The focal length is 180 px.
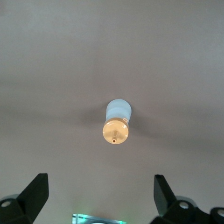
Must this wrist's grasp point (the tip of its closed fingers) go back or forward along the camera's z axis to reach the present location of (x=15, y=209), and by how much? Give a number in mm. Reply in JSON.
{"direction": "back", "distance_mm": 61}

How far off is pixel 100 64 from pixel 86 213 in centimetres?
51.5

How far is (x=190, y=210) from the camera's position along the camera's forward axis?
0.322 ft

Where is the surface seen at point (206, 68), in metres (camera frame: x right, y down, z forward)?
(0.245, -0.113, 0.465)

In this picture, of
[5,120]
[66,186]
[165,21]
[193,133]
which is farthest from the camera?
[66,186]

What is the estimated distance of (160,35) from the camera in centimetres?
45.1

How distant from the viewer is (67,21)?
1.504 ft

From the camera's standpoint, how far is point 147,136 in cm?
53.3

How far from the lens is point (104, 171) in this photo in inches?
22.81

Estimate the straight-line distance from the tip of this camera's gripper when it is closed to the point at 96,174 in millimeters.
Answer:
447

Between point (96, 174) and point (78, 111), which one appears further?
point (96, 174)

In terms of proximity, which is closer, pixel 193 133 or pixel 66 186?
pixel 193 133

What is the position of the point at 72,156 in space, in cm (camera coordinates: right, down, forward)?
(-12.3, 14.3, 57.3)

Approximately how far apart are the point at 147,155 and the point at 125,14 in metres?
0.396

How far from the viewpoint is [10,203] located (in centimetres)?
10.8

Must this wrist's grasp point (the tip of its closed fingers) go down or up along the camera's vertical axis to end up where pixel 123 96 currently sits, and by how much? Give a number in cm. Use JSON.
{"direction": "up", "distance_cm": 10.5}

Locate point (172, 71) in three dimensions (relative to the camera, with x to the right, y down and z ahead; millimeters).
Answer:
(161, -107, 474)

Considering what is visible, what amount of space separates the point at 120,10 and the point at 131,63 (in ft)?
0.423

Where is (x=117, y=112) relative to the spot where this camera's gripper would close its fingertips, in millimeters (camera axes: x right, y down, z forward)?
(22, -60, 255)

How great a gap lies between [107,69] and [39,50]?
0.190 m

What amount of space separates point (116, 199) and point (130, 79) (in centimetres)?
40.5

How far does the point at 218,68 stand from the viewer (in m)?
0.463

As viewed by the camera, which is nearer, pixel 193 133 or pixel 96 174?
pixel 193 133

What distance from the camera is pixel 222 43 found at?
44.5cm

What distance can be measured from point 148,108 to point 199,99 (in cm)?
14.0

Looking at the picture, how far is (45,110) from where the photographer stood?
53.4 centimetres

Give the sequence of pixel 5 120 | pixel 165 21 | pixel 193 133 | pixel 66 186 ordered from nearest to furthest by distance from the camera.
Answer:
pixel 165 21 < pixel 193 133 < pixel 5 120 < pixel 66 186
